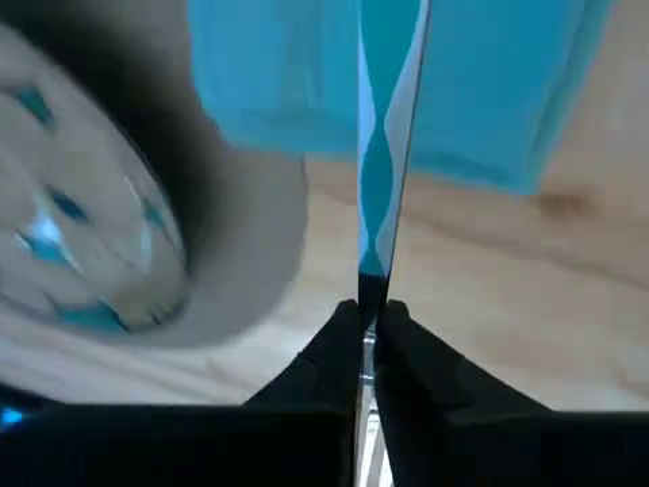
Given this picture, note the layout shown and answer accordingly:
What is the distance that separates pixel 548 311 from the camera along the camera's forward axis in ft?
0.679

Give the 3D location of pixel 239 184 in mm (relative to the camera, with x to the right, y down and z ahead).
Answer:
(-40, -28, 207)

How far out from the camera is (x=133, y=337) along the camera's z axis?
0.348m

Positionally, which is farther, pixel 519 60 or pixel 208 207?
pixel 208 207

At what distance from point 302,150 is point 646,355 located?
0.191 meters

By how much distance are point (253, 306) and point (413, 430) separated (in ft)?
0.694

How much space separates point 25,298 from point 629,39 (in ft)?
1.159

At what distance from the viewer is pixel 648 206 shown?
0.158 meters

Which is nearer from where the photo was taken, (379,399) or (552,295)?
(379,399)

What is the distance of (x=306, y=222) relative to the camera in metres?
0.211

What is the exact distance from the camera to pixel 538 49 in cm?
13.3

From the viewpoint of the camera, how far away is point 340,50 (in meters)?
0.150

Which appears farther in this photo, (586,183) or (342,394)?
(586,183)

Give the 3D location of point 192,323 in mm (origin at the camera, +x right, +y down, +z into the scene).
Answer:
(-93, 57, 308)

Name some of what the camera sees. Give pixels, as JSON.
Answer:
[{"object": "fork", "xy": [381, 163]}]

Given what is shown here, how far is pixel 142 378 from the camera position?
0.402 m

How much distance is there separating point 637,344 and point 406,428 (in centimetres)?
18.9

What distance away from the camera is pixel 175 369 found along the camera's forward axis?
1.218 feet
